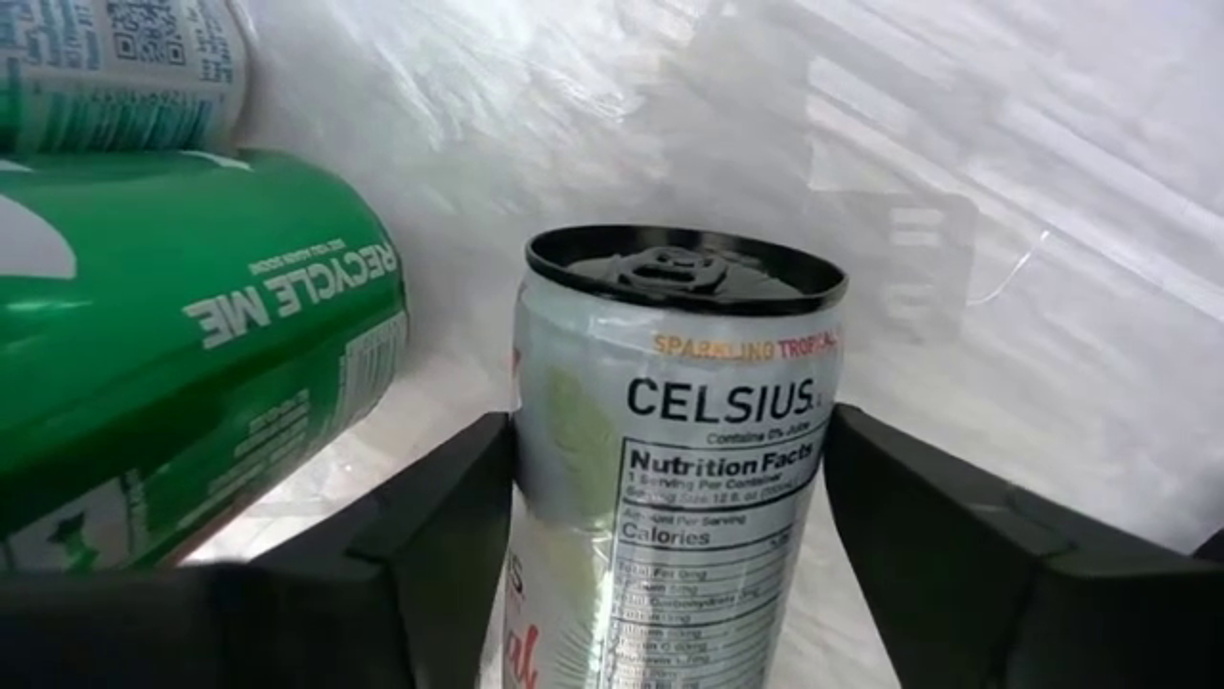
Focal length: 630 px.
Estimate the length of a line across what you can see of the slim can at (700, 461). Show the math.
True size ≈ 4.6 cm
Edge pixels: (520, 455), (818, 466)
Size in pixels = √((818 - 520)² + (466 - 455)²) = 298 px
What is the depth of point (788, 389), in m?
0.087
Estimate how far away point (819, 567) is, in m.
0.156
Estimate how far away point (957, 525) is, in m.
0.074
